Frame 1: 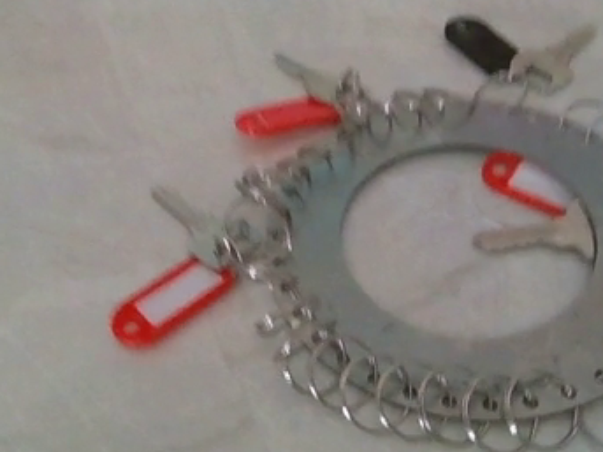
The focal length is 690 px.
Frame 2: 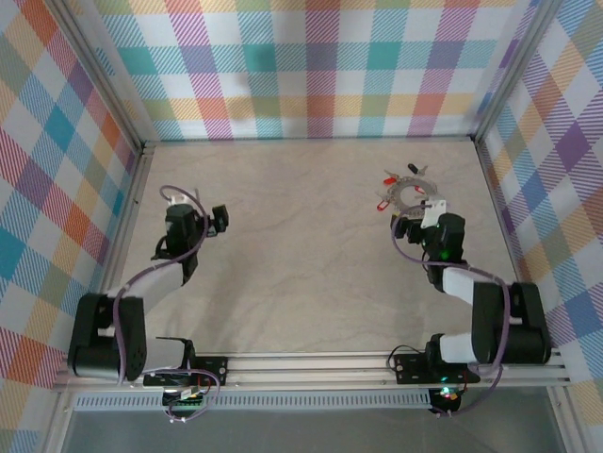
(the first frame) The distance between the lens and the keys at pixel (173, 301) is 23.8 cm.
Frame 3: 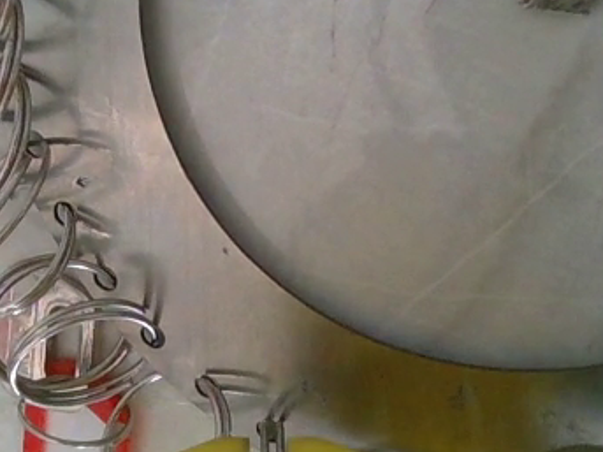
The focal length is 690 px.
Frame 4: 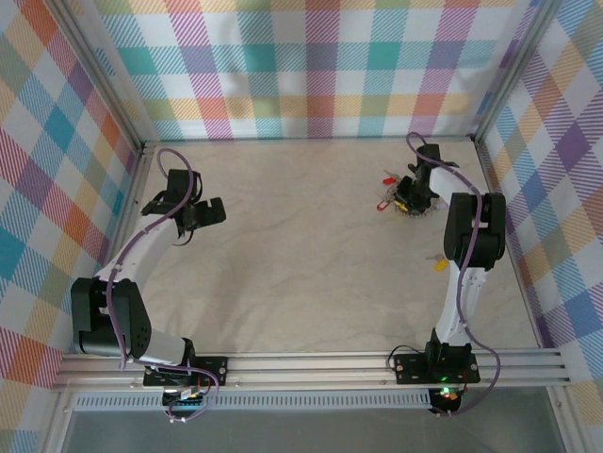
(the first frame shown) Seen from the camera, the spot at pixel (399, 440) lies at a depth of 20.4 cm.
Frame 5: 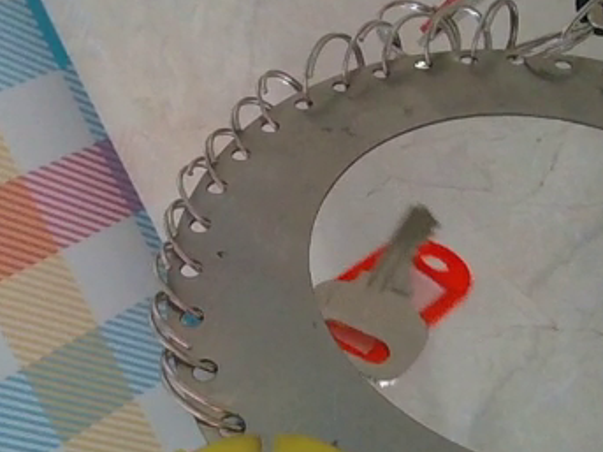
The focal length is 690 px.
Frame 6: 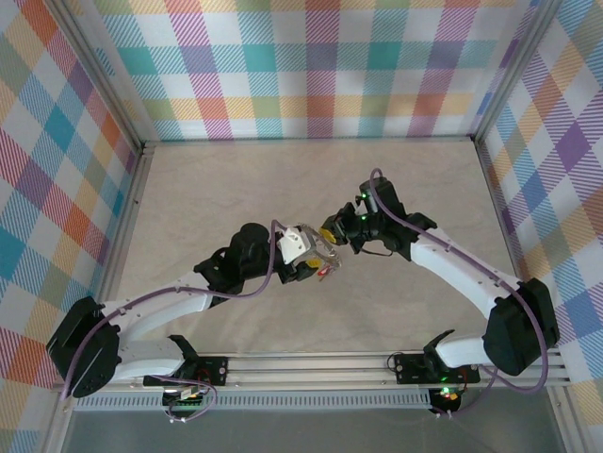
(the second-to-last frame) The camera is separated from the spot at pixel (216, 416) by 11.2 cm.
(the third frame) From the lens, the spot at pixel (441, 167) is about 8.7 cm away.
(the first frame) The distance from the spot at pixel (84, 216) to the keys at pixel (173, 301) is 5.9 cm.
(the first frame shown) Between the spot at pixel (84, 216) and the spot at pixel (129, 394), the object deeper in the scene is the spot at pixel (84, 216).
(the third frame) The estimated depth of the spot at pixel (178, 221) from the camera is 10.1 cm.
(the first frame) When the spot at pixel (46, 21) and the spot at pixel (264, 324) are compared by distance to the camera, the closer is the spot at pixel (264, 324).
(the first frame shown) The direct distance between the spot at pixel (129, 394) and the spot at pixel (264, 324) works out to 4.9 cm.
